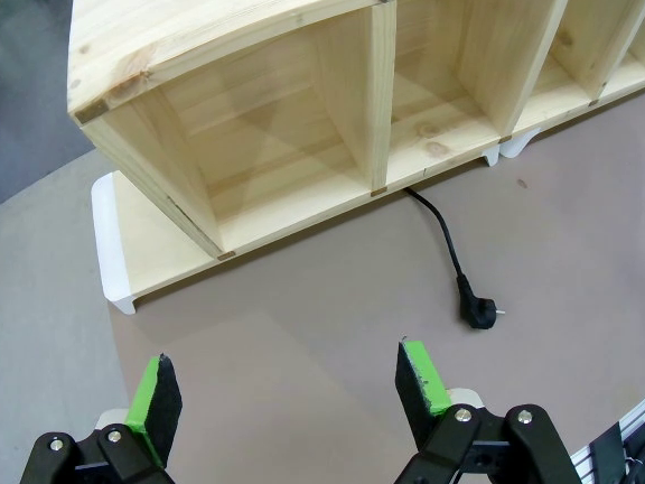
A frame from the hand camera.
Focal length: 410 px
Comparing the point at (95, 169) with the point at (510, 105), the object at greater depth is the point at (95, 169).
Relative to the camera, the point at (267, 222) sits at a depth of forty-eight centimetres.
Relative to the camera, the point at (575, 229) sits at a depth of forty-eight centimetres.
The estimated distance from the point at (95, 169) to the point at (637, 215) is one hundred ninety-four centimetres.
